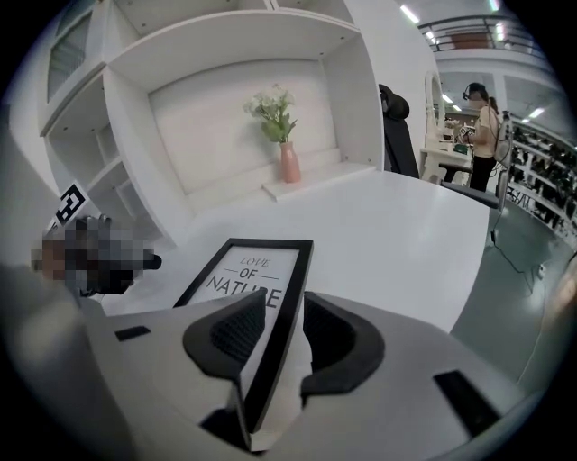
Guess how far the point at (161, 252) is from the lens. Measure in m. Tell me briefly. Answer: Depth: 0.284 meters.
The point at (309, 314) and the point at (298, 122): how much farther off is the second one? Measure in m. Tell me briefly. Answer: Around 0.384 meters, I think.
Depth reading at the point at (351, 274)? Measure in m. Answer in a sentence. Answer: The point at (351, 274) sits about 0.143 meters away.
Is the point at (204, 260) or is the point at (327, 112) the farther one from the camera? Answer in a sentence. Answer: The point at (327, 112) is farther.
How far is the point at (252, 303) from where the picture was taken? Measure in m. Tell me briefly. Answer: Approximately 0.085 meters.
